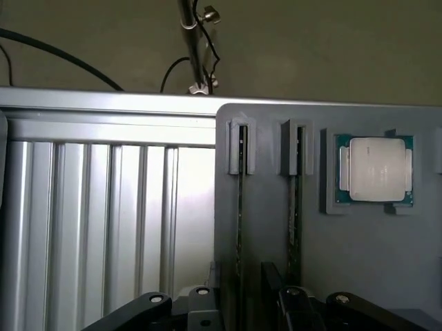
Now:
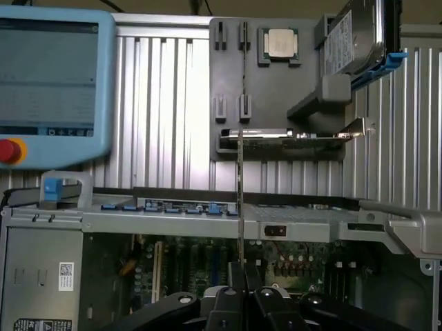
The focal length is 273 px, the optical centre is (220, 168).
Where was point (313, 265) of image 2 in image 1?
out of view
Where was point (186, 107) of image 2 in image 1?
hidden
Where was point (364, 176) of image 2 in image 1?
out of view
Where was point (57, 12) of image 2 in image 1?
out of view
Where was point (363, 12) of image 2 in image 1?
out of view
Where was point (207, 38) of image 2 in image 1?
[211, 146]
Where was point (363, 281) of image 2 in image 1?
out of view
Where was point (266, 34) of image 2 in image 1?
[345, 148]
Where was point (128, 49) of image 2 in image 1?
[40, 165]
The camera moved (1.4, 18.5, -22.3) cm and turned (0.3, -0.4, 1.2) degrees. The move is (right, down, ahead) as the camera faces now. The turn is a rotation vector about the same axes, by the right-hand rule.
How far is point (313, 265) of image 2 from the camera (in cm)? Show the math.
Same point in image 1: out of view, so can't triangulate
Estimated depth ≈ 39.5 cm
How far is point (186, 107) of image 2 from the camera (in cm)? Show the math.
Same point in image 1: hidden, so can't triangulate
Estimated depth ≈ 41.4 cm
